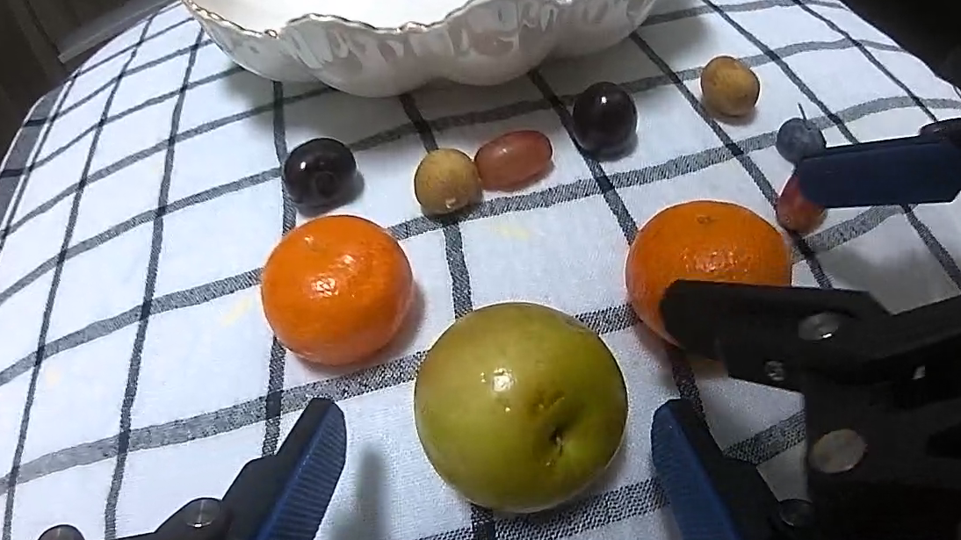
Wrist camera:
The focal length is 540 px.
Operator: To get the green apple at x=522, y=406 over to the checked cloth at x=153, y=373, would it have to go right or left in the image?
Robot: Left
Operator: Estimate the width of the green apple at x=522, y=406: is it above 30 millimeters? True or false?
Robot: True
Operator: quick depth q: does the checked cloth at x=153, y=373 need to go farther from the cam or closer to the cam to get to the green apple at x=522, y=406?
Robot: Closer
